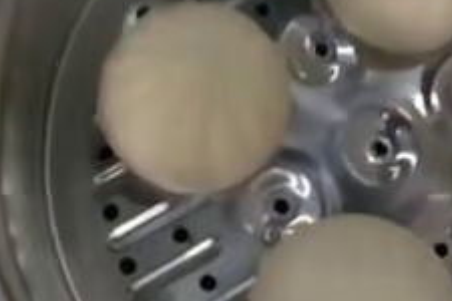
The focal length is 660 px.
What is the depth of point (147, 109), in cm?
24.6
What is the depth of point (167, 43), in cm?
24.8
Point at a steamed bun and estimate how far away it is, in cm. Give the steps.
Position in the image: (191, 103)
Opposite edges: (127, 165), (262, 30)
Span in pixels = sqrt((262 - 127)^2 + (165 - 30)^2) = 191 px
Physical span: about 7.5 cm
Distance = focal length * physical span / span in pixels = 660 * 7.5 / 191 = 25.9 cm
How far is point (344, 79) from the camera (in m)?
0.299
